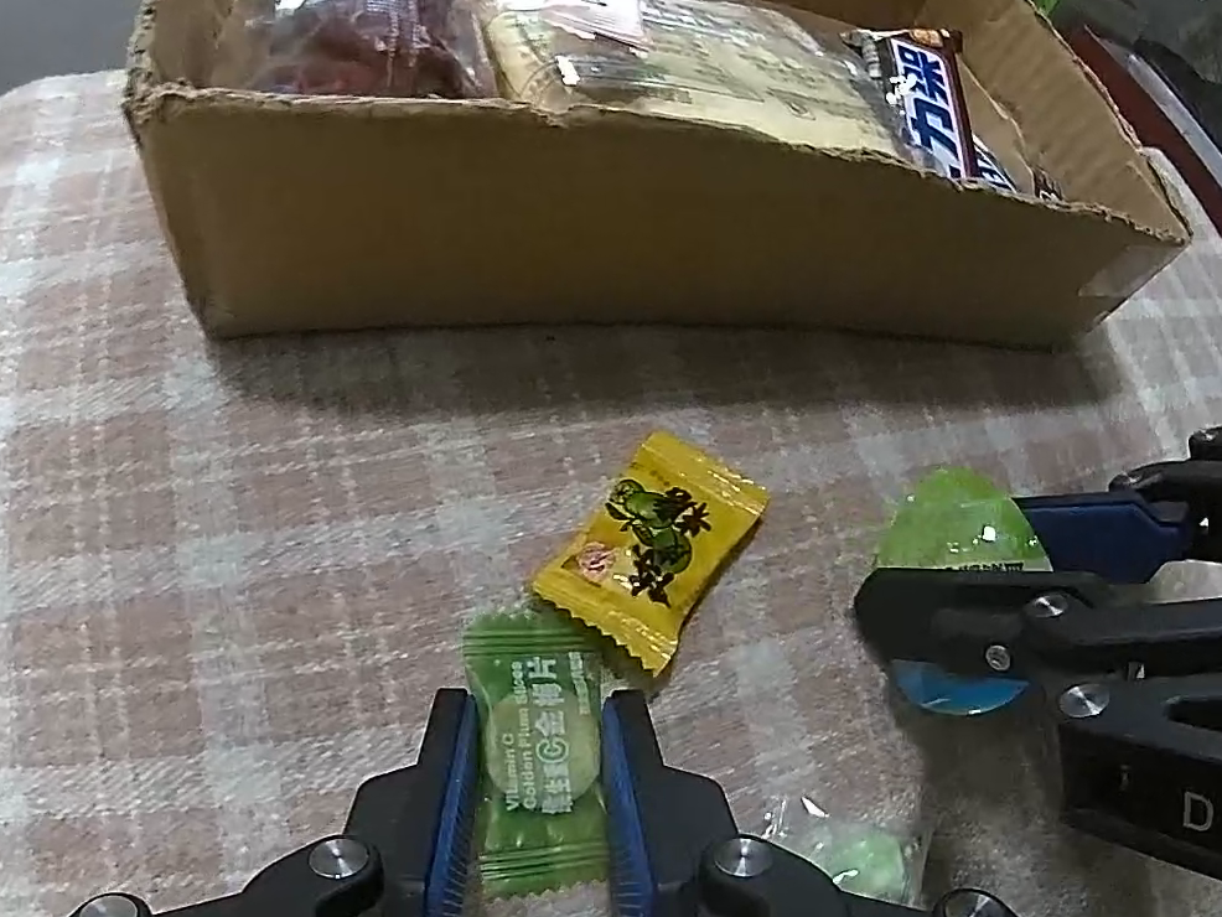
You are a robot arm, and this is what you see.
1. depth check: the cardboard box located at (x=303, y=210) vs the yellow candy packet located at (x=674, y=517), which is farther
The more distant is the yellow candy packet.
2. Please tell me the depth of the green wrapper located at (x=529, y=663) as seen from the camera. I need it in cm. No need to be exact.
About 13 centimetres.
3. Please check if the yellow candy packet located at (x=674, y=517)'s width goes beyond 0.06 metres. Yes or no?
No
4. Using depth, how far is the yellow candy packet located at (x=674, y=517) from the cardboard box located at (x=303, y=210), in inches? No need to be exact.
Around 3 inches.
